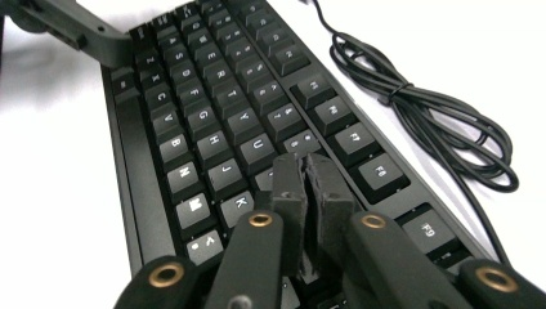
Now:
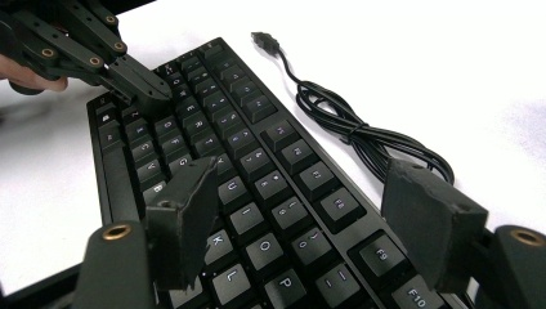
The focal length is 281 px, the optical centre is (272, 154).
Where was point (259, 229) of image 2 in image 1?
hidden
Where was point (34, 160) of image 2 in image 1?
[44, 105]
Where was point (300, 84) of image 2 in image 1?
[336, 34]
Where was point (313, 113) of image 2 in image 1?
[349, 68]
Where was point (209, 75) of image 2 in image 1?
[232, 19]
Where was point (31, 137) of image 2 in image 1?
[41, 81]
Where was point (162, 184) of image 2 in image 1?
[180, 138]
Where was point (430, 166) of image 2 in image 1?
[485, 135]
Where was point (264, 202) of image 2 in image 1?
hidden
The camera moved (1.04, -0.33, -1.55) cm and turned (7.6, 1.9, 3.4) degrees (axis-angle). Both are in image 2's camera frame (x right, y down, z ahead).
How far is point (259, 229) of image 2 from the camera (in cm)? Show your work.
In image 1: hidden, so can't triangulate
Depth by eye ≈ 13.4 cm
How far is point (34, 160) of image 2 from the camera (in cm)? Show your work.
In image 1: (44, 105)
Lens distortion: small
Without the rotation = (44, 105) rotated by (-7.6, -1.9, -3.4) degrees = (29, 156)
Shift in x = 29 - 34 = -5 px, too small to triangulate
Depth by eye ≈ 22.1 cm
